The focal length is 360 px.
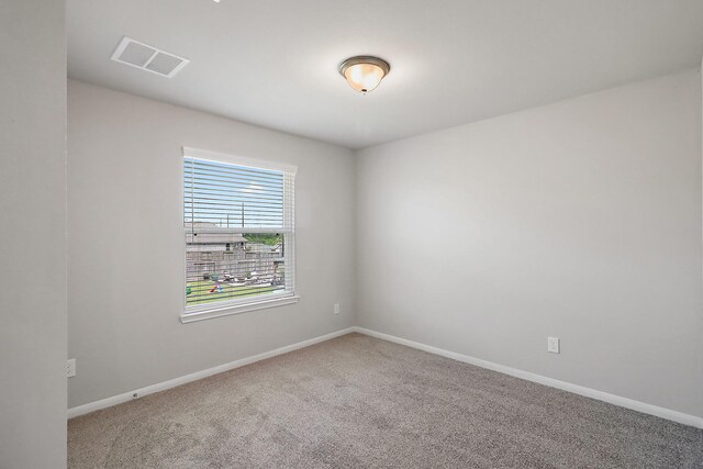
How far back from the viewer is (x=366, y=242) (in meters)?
4.57

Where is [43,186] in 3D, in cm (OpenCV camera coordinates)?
(-99, -16, 115)

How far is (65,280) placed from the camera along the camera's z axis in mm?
1188

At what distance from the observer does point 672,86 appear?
2482 millimetres

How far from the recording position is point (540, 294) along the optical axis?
3.11 m

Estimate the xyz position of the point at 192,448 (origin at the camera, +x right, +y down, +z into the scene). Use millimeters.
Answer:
(-964, 1301, 2166)

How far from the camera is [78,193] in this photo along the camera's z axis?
102 inches

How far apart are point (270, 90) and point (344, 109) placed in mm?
693

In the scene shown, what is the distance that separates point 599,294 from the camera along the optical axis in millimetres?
2805

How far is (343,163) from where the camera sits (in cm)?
454

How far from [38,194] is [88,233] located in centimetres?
175

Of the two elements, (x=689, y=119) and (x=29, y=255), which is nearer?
(x=29, y=255)

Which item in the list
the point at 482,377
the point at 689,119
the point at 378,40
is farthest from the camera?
the point at 482,377

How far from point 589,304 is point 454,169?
172 centimetres

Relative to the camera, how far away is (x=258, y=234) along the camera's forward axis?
12.2ft

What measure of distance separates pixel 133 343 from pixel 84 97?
1887mm

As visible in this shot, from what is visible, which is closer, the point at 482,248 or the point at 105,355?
the point at 105,355

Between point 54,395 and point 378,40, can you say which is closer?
point 54,395

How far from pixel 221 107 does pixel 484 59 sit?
7.03 ft

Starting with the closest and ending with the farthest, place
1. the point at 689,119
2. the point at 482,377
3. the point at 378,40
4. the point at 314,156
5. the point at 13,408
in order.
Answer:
the point at 13,408 → the point at 378,40 → the point at 689,119 → the point at 482,377 → the point at 314,156

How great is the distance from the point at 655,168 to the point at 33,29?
350 cm

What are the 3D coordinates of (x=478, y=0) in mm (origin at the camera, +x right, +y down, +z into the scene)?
(611, -1127, 1718)

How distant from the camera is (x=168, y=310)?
9.93 ft
